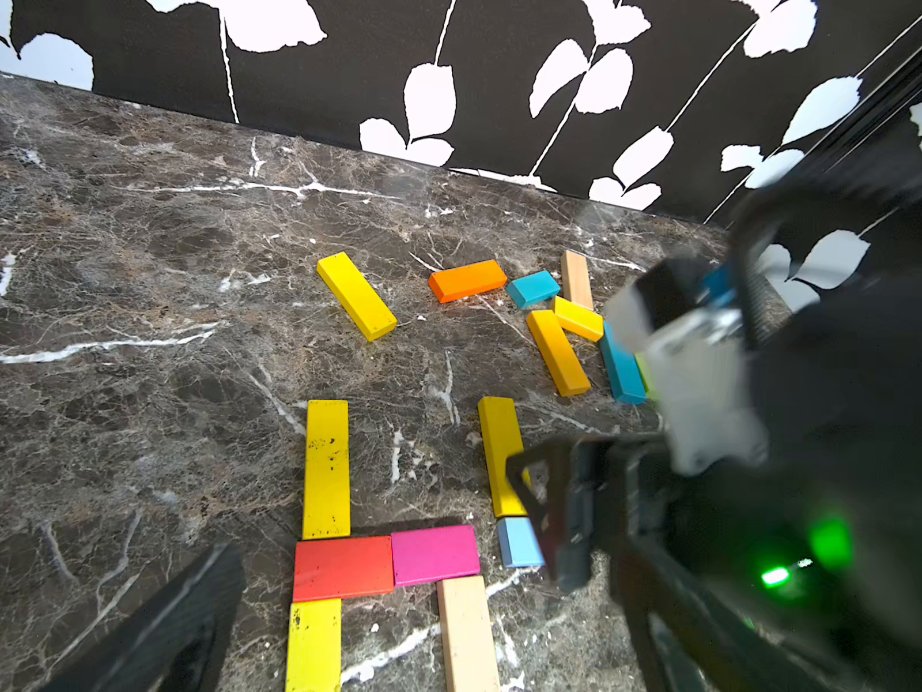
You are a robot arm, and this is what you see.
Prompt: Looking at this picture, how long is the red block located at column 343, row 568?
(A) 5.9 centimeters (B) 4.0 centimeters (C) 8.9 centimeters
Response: A

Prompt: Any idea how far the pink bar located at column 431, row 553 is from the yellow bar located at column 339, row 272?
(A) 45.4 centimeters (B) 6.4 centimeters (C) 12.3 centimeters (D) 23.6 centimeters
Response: D

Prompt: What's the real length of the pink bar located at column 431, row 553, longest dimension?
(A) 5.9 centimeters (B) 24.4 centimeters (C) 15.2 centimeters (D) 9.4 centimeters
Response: A

